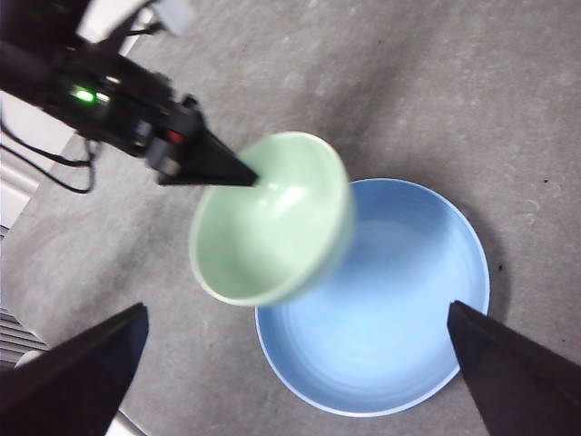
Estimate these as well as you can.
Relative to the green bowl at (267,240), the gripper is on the right.
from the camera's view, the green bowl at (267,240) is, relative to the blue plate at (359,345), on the left.
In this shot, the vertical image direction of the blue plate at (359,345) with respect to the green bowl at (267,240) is down.
